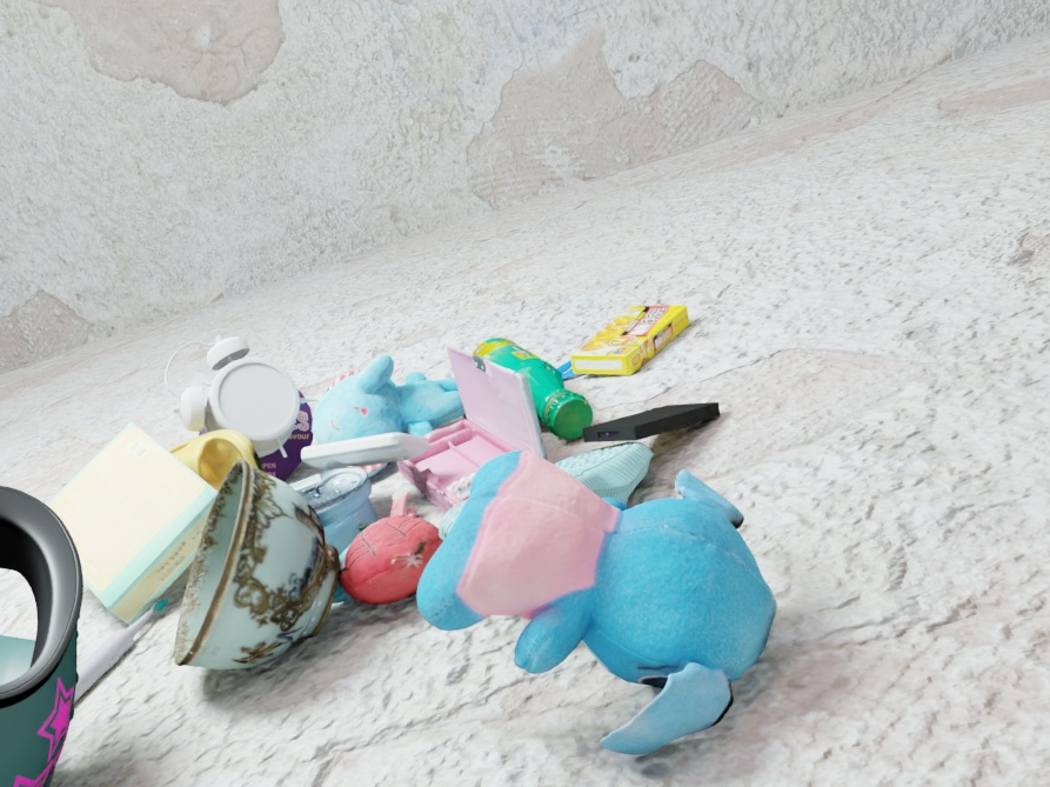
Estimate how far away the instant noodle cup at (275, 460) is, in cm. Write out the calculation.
Opposite edges: (204, 431), (312, 431)
Actual size ≈ 12.8 cm
Size in pixels = 312 - 204 = 108 px
Focal length ≈ 1080 px
Depth = focal length · actual size / size in pixels = 1080 · 12.8 / 108 = 128.0 cm
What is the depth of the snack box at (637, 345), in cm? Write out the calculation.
Opposite edges: (589, 374), (673, 305)
Actual size ≈ 12.4 cm
Size in pixels = √((673 - 589)² + (374 - 305)²) = 109 px
Depth = focal length · actual size / size in pixels = 1080 · 12.4 / 109 = 122.9 cm
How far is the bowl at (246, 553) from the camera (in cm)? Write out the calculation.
Opposite edges: (261, 470), (206, 669)
Actual size ≈ 15.7 cm
Size in pixels = √((261 - 206)² + (669 - 470)²) = 206 px
Depth = focal length · actual size / size in pixels = 1080 · 15.7 / 206 = 82.3 cm
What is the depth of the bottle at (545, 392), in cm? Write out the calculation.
Opposite edges: (488, 339), (581, 437)
Actual size ≈ 14.0 cm
Size in pixels = √((581 - 488)² + (437 - 339)²) = 135 px
Depth = focal length · actual size / size in pixels = 1080 · 14.0 / 135 = 112.0 cm
